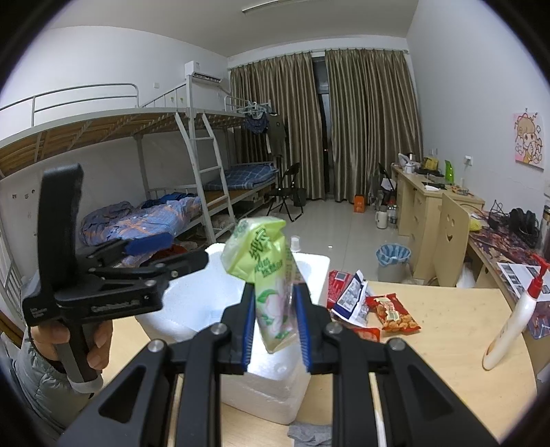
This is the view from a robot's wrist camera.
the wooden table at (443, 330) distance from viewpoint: 0.3 m
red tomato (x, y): No red tomato in this image
